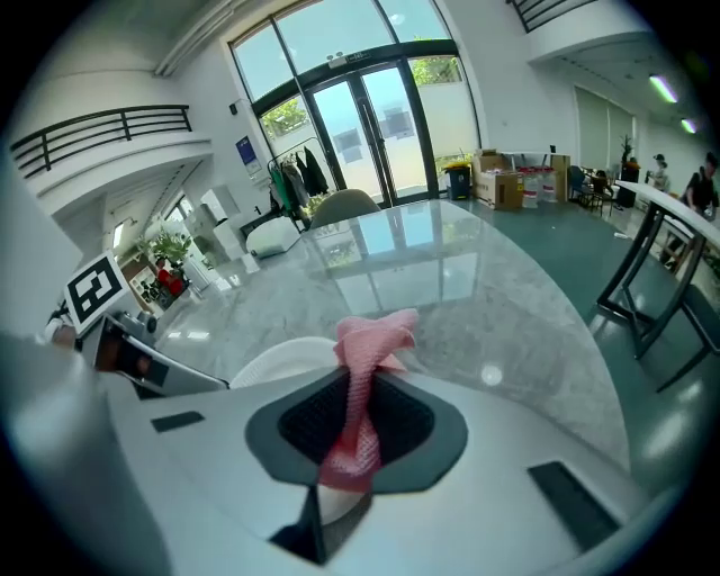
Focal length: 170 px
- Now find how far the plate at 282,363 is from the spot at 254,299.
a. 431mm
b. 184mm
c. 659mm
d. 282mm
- b
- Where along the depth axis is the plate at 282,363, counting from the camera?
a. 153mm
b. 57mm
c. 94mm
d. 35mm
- a
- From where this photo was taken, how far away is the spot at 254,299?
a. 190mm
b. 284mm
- b
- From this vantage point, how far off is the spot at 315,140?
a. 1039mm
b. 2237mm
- b
